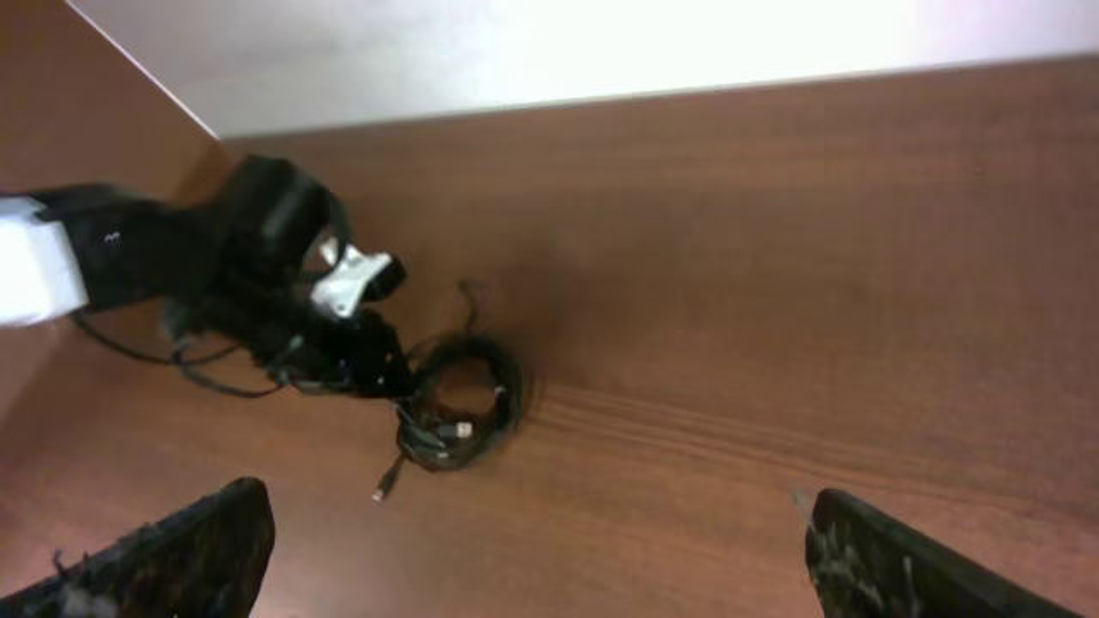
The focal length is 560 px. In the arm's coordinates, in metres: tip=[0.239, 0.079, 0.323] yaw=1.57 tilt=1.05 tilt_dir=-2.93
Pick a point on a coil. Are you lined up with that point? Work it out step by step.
Coil: pixel (455, 404)
Going straight down, the gripper lands: below the image
Offset right in the image ~ -0.212 m
Offset up in the image ~ 0.191 m
Image right, in the arm's axes = (cos(yaw), sin(yaw)) = (cos(1.57), sin(1.57)) = (0.001, 1.000)
Image up, in the arm's axes = (-sin(yaw), cos(yaw)) = (-1.000, 0.001)
Move = offset right * image right + offset up * image up = -0.212 * (0.001, 1.000) + 0.191 * (-1.000, 0.001) = (-0.191, -0.212) m
New position = tip + move = (0.239, 0.079) + (-0.191, -0.212) = (0.048, -0.133) m
Distance to move = sqrt((-0.191)**2 + (-0.212)**2) = 0.285 m
Lined up (within 0.02 m)? 0.285 >= 0.02, so no
